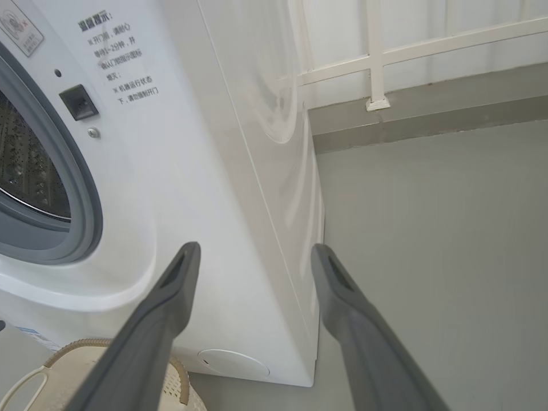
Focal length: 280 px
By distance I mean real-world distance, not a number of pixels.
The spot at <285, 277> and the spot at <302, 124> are 28.5 cm apart.
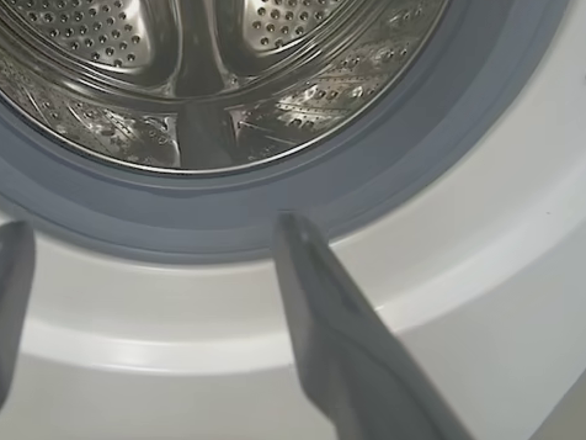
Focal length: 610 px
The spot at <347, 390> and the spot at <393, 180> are 26.3 cm apart.
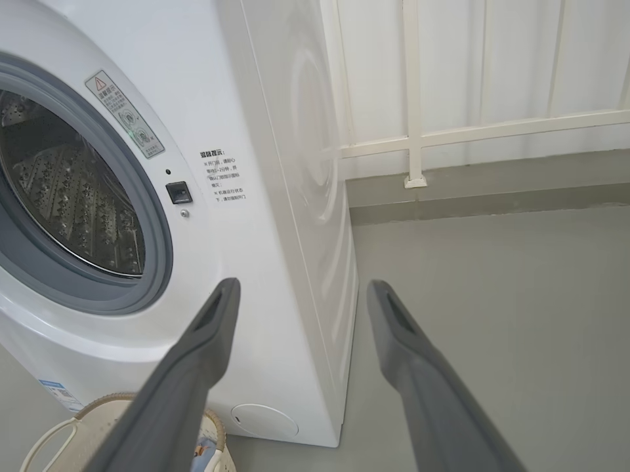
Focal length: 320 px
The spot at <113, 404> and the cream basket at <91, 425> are 4.5 cm apart.
